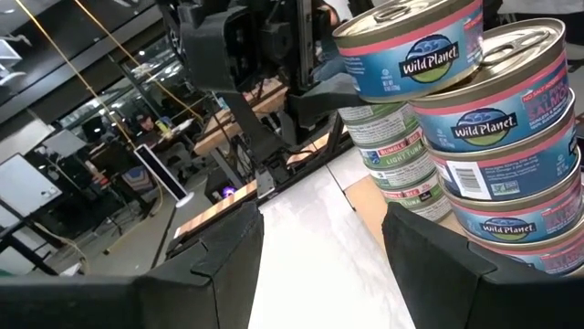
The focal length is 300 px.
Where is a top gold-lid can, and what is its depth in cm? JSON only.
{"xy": [411, 46], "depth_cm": 15.6}
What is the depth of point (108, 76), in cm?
395.4
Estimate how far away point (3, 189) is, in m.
3.446
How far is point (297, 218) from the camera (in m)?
0.634
